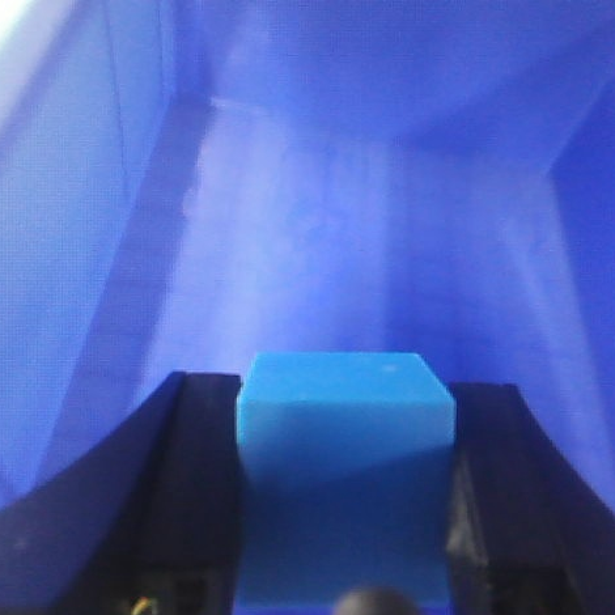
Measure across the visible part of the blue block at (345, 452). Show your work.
Real span ≈ 4.2 cm
Edge pixels: (345, 353), (345, 589)
Apparent span = 589 - 353 = 236 px
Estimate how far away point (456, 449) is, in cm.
9.3
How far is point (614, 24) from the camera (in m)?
0.430
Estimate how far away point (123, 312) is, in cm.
37.2
